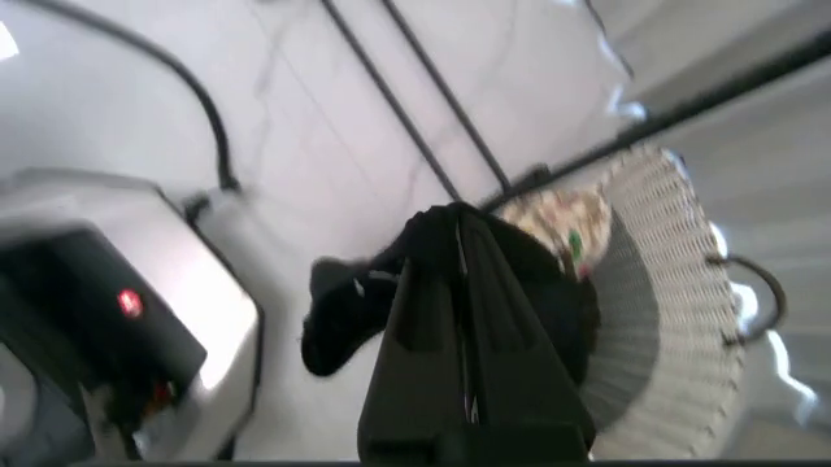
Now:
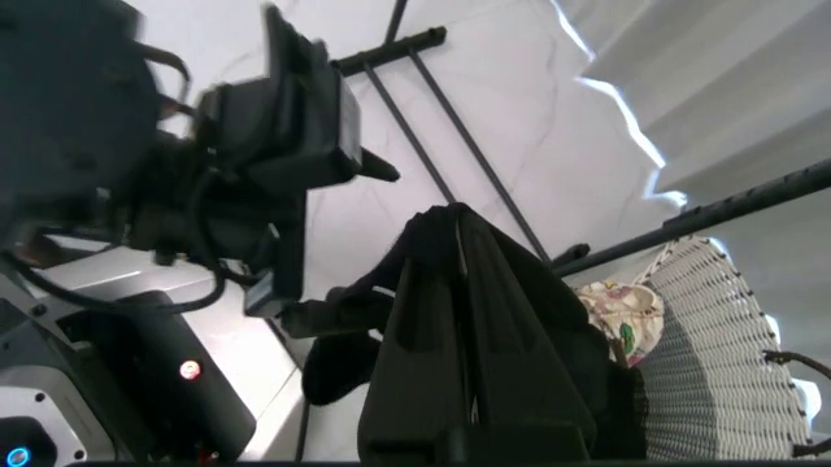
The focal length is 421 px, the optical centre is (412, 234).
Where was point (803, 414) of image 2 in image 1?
[736, 313]
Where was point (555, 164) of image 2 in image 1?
[514, 82]
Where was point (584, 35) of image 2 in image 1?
out of view
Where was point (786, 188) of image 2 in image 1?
[734, 85]
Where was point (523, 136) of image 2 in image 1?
[482, 53]
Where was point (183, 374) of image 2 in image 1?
[123, 307]
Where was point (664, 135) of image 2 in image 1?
[631, 47]
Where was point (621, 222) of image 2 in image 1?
[580, 142]
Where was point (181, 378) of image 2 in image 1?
[122, 312]
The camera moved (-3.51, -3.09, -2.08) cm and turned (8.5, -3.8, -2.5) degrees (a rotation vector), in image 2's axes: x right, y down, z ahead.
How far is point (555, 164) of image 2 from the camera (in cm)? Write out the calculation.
Same point in image 1: (514, 82)
Lens distortion: small
Without the rotation = (514, 82) rotated by (-8.5, 3.8, 2.5) degrees = (544, 152)
Shift in y = 152 − 164 = -12 px
Pixels from centre = 152 − 234 = -82 px
Depth = (focal length × move down − pixels from centre × move ahead) ÷ shift = (421 × (-3.09) − (-82) × (-2.08)) ÷ (-12) = (-1300.89 − 170.56) ÷ (-12) = -1471.45 ÷ (-12) = 122.6 cm
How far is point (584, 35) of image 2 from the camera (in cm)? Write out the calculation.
Same point in image 1: out of view, so can't triangulate
Depth ≈ 130.6 cm
